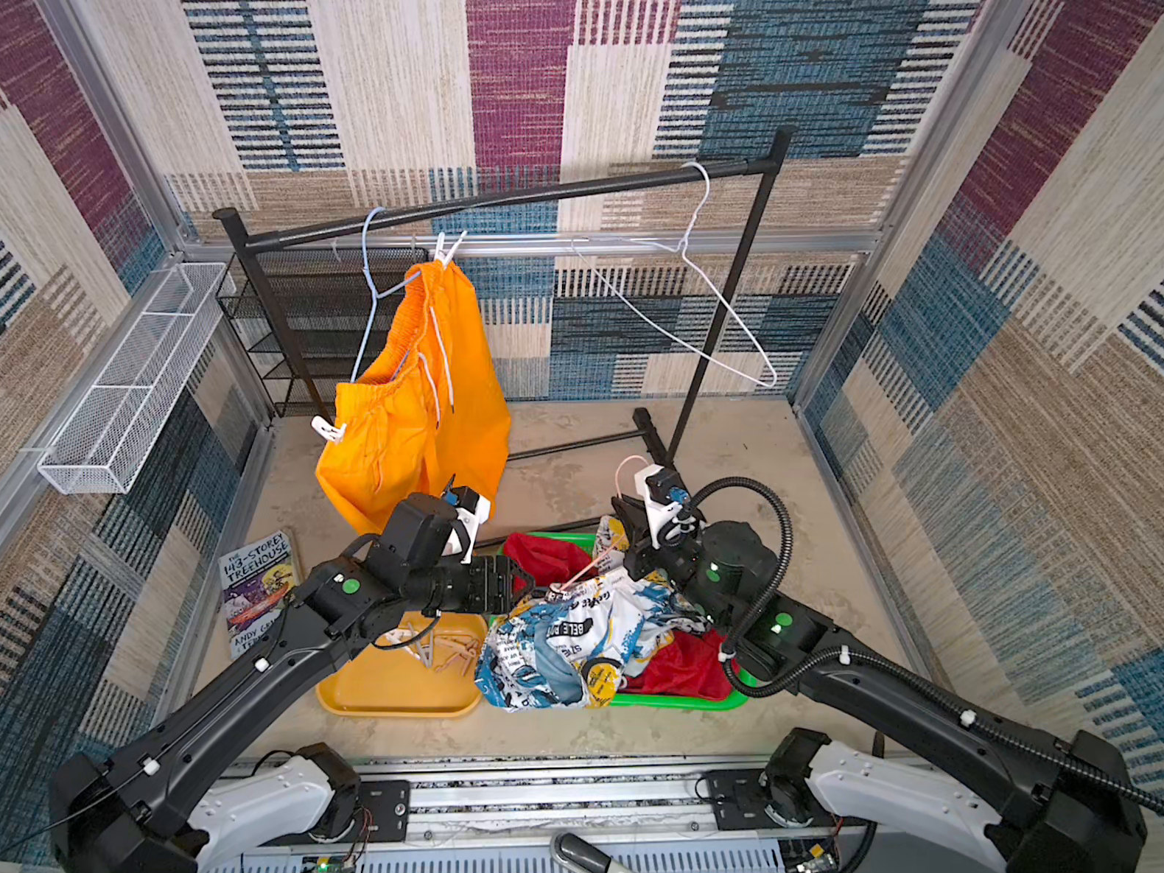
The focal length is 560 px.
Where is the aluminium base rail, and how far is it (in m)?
(665, 823), 0.742 m
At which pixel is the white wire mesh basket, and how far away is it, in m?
(106, 440), 0.721 m
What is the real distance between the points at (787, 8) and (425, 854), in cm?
118.9
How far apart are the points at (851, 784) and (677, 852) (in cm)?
25.1
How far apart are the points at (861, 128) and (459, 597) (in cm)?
90.1
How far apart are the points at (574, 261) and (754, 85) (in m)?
0.363
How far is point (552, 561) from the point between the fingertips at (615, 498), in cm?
19.2
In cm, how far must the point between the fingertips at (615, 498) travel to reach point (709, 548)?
20.1
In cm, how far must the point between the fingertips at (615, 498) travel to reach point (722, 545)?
20.4
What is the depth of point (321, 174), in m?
0.870
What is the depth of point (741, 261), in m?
0.763
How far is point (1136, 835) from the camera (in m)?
0.430
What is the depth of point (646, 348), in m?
1.172
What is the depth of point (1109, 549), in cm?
61.9
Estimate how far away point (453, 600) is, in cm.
62.6
